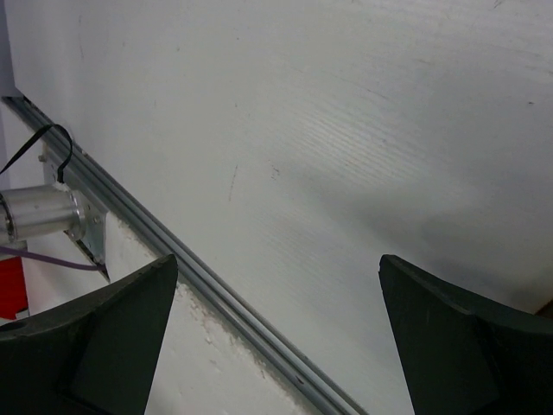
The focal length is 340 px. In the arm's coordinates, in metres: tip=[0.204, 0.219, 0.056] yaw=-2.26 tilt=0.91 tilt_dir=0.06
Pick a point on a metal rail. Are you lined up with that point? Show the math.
Metal rail: at (290, 362)
Spot straight below the gripper: (350, 230)
Error right in the picture ≈ -0.049 m
Error up in the picture ≈ -0.115 m
Picture right, in the arm's axes = (cos(yaw), sin(yaw)) = (cos(-2.26), sin(-2.26)) = (-0.636, -0.772)
Picture up, in the arm's axes = (-sin(yaw), cos(yaw)) = (0.772, -0.636)
Move = error right · picture right + error up · picture up = -0.049 · (-0.636, -0.772) + (-0.115) · (0.772, -0.636) = (-0.058, 0.111) m
Target = tip + move = (0.204, 0.219) + (-0.058, 0.111) = (0.146, 0.330) m
Distance to move = √((-0.058)² + 0.111²) = 0.125 m
Lined up (within 0.02 m)? 0.125 ≥ 0.02, so no
